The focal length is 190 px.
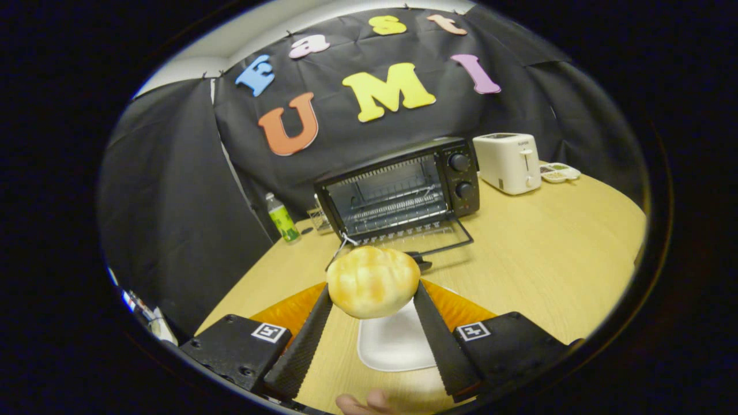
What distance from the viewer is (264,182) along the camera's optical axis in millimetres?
807

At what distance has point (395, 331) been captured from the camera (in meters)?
0.187

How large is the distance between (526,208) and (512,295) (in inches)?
10.59

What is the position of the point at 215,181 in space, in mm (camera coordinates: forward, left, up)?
(663, 773, 187)

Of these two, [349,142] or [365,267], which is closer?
[365,267]

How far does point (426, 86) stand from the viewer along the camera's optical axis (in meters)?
0.600

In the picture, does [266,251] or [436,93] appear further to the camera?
[266,251]

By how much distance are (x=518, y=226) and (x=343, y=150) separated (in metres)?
0.688

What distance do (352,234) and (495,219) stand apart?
1.054 ft

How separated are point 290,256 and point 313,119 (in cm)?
64.9

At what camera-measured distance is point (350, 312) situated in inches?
4.37

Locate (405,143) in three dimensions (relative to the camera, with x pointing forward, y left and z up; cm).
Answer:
(69.1, -12.4, 32.7)

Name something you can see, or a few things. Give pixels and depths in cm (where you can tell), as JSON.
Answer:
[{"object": "toaster oven", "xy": [397, 188]}, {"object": "white plate", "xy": [394, 345], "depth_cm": 16.7}, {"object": "bread roll", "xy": [373, 281], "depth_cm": 11.5}]

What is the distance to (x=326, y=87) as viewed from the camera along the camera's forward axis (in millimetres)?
648

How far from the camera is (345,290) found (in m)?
0.114

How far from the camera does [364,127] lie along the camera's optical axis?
693 millimetres

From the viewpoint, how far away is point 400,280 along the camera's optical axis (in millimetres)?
121

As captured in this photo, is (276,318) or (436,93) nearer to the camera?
(276,318)
